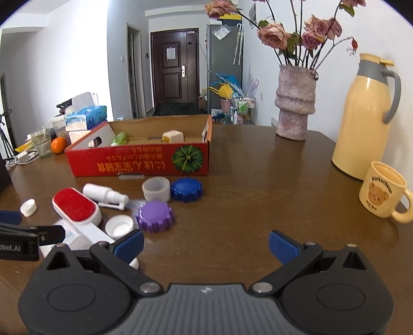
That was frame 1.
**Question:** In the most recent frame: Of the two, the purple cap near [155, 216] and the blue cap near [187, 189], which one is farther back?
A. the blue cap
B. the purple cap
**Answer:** A. the blue cap

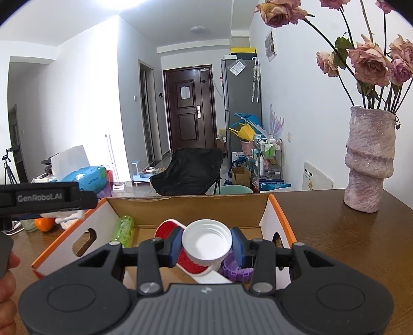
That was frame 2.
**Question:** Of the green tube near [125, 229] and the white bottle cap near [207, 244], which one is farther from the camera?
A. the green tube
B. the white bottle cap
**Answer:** A. the green tube

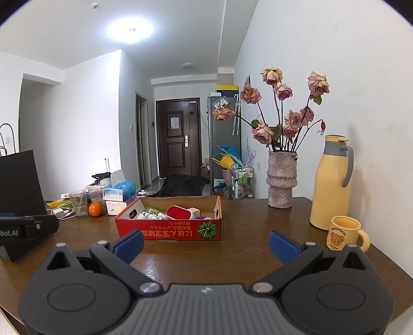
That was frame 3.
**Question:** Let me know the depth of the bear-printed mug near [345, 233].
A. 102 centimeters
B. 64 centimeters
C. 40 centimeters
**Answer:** C. 40 centimeters

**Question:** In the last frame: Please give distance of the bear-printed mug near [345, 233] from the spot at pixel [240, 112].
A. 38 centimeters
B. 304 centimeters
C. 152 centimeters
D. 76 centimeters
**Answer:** B. 304 centimeters

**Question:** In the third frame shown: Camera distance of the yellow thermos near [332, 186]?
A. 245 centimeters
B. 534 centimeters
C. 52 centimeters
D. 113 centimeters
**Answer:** C. 52 centimeters

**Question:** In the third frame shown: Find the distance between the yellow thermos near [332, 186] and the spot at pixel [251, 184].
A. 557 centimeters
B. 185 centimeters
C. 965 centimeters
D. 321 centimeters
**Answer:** B. 185 centimeters

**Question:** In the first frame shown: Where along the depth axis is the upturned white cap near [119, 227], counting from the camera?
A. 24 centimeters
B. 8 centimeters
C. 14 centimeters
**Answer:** A. 24 centimeters

